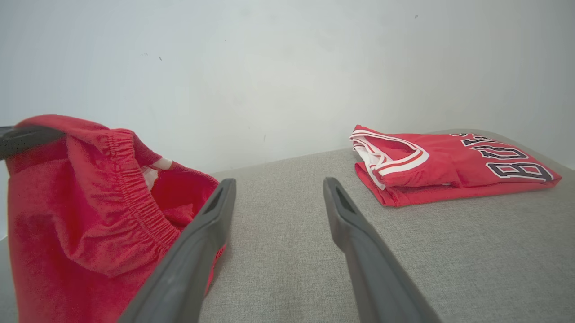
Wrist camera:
<question>Could you estimate how far point <386, 256> is from the camera? Report lengths in millimetres. Tell me briefly.</question>
<answer>The z-distance from the camera to point <386, 256> is 66 mm.</answer>
<question>Is it the case that point <92, 20> is closer to the camera than point <287, 302>?</question>
<answer>no</answer>
<question>What's the camera depth reading for point <431, 63>? Report lengths in millimetres. Tell me briefly.</question>
<answer>From the viewpoint of this photo, point <431, 63> is 467 mm away.</answer>
<question>What distance is point <299, 102> from the camera at? Report lengths in millimetres. Tell me briefly.</question>
<answer>From the viewpoint of this photo, point <299, 102> is 517 mm away.</answer>
<question>How much more remote from the camera is point <183, 126> than point <71, 251>? Report lengths in millimetres. Tell me briefly.</question>
<answer>Seen from the camera, point <183, 126> lies further off than point <71, 251> by about 405 mm.</answer>
<question>What is the Euclidean distance between point <71, 251> and point <92, 20>? Report lengths in millimetres. Tell me briefly.</question>
<answer>Point <92, 20> lies at a distance from point <71, 251> of about 544 mm.</answer>
<question>I need the actual distance from point <183, 126> to point <299, 102>, not the on-screen one. Report lengths in millimetres. Tell me briefly.</question>
<answer>Measured in 3D, the distance from point <183, 126> to point <299, 102> is 298 mm.</answer>
